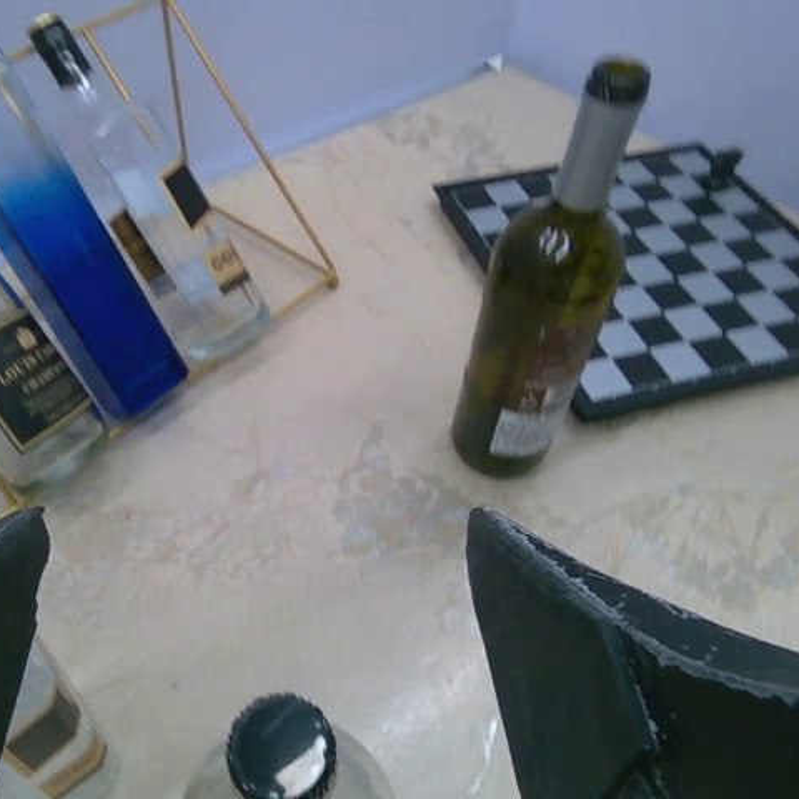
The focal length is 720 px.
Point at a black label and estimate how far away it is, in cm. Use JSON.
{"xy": [10, 365], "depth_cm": 46.0}
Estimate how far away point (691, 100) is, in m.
0.787
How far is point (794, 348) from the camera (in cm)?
58.4
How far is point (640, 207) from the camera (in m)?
0.709
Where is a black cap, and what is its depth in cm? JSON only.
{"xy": [280, 753], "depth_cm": 17.9}
